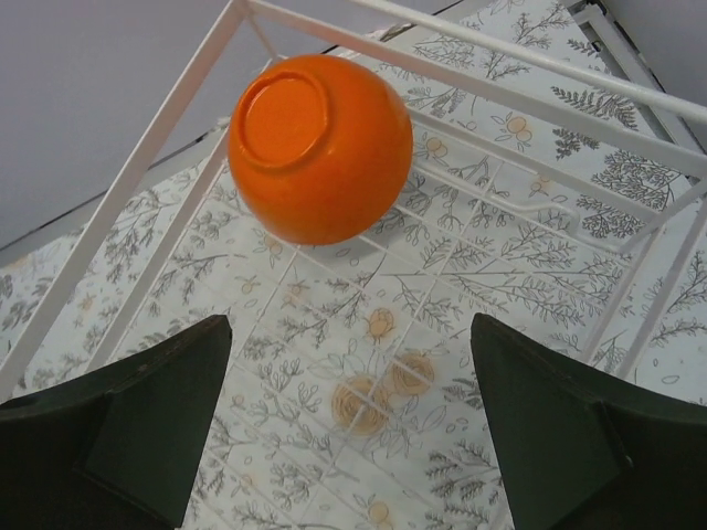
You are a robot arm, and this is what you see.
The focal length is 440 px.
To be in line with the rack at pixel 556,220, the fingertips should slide 0.131 meters to the right.
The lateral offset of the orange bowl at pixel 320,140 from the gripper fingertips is 0.016 meters to the left.
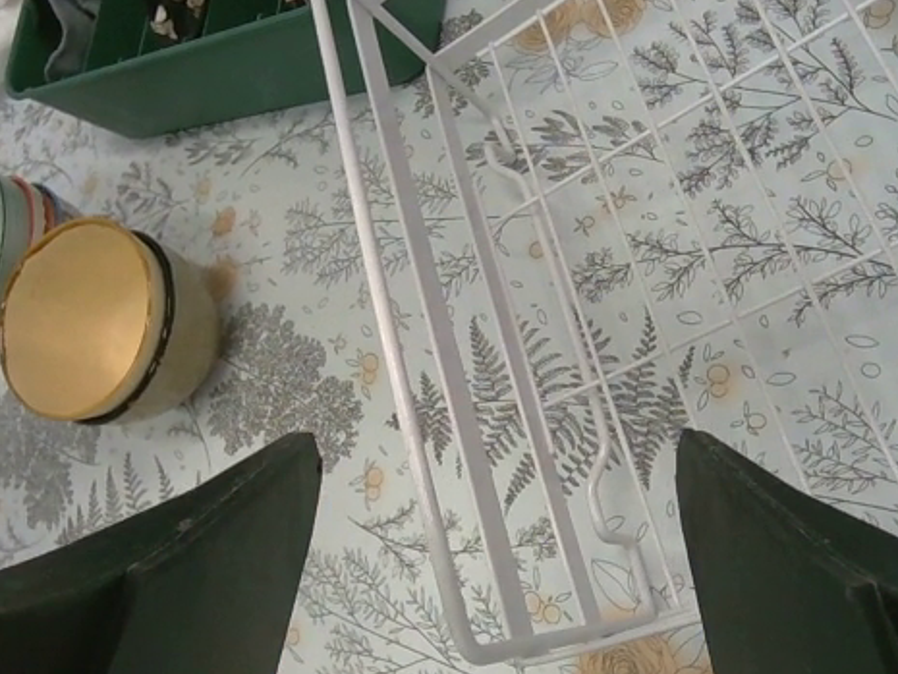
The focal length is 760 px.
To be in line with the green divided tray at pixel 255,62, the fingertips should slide 0.134 meters to the left.
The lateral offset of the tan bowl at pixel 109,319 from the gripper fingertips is 0.206 meters to the left.
